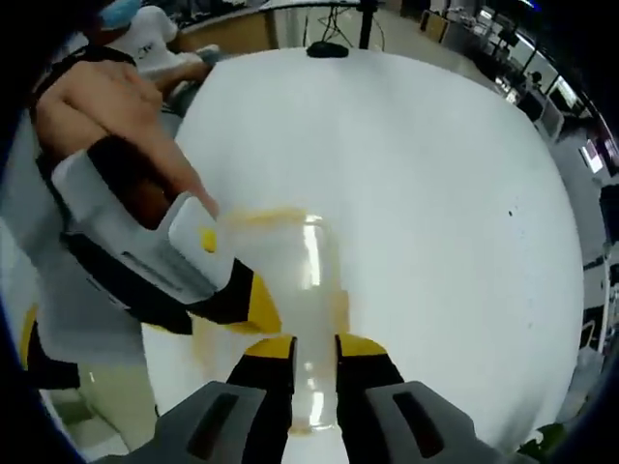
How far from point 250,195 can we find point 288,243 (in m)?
0.077

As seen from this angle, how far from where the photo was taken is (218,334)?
0.193 metres

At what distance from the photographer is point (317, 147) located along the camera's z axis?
255 millimetres

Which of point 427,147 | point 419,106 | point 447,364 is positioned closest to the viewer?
point 447,364

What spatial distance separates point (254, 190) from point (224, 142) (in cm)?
10.9

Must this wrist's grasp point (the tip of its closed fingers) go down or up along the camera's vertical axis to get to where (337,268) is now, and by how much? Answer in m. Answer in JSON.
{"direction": "up", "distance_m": 0.024}

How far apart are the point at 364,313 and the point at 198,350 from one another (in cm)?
19.5

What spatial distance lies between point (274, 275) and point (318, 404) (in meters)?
0.156

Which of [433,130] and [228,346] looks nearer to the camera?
[228,346]

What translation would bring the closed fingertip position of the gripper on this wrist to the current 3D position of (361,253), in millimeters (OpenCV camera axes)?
(41, -38, 88)

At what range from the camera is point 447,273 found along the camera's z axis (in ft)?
0.680

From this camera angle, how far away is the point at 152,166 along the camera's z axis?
6.1 cm

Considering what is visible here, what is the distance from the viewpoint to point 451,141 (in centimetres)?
26.6

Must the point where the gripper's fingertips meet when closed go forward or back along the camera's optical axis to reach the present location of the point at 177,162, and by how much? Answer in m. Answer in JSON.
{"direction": "back", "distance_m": 0.061}

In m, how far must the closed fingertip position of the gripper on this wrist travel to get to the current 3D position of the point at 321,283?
0.081

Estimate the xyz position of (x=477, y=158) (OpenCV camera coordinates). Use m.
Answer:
(0.296, -0.144, 0.259)

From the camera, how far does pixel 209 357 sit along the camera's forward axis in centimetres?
18.5

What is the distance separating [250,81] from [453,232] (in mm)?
448

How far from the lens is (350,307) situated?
7.90 inches

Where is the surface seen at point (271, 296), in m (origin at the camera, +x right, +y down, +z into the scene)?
(-0.043, 0.061, 0.205)

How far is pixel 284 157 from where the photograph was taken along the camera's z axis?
251 millimetres

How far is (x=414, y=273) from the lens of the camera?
209mm

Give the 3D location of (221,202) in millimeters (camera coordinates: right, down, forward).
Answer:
(-114, -44, 236)

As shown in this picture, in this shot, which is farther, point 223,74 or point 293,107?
point 223,74

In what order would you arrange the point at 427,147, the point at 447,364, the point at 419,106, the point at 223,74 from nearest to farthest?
the point at 447,364 < the point at 427,147 < the point at 419,106 < the point at 223,74

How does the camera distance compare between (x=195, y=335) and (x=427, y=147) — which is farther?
(x=427, y=147)

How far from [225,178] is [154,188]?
7.65 inches
